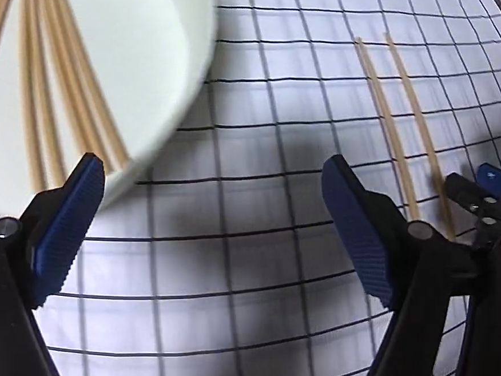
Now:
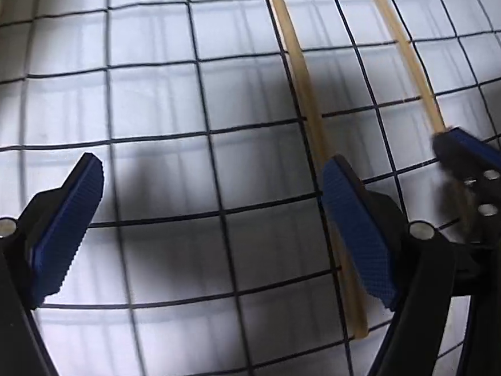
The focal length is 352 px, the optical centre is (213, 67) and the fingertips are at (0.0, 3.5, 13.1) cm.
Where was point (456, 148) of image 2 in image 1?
[462, 183]
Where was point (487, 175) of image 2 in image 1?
[487, 200]
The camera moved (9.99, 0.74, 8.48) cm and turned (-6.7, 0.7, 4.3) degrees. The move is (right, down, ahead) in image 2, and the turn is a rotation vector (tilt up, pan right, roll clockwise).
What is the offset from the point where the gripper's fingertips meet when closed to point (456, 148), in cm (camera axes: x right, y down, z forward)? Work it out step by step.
Same point in image 1: (462, 183)
Lens distortion: too large to triangulate
Depth ≈ 14.9 cm
Right of the camera ≈ 12.8 cm
Down from the camera ≈ 4.3 cm
From the fingertips = (right, down, depth) - fingertips = (12.8, 4.3, 14.9) - (0.0, 3.5, 13.1) = (12.8, 0.8, 1.8) cm
If I closed now, would that point be between the fingertips? no
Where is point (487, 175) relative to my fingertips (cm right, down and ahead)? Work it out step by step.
Same point in image 1: (487, 200)
Lens distortion: too large to triangulate
Depth ≈ 12.3 cm
Right of the camera ≈ 13.0 cm
Down from the camera ≈ 5.1 cm
From the fingertips = (right, down, depth) - fingertips = (13.0, 5.1, 12.3) - (0.0, 3.5, 13.1) = (13.0, 1.6, -0.8) cm
If I closed now, would that point be between the fingertips? no
